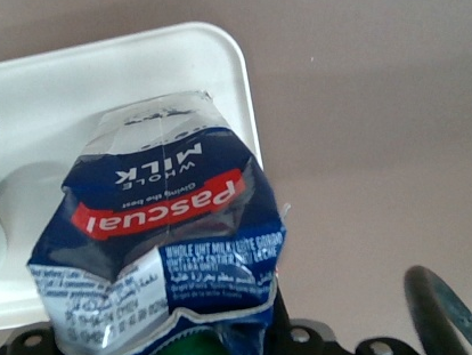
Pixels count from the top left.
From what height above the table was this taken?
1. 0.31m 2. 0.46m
1. 0.31m
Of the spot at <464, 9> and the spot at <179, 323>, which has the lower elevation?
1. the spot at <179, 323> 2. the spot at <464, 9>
2. the spot at <464, 9>
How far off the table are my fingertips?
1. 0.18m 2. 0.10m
1. 0.18m
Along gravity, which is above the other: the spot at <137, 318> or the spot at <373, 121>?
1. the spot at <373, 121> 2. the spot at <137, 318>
2. the spot at <137, 318>
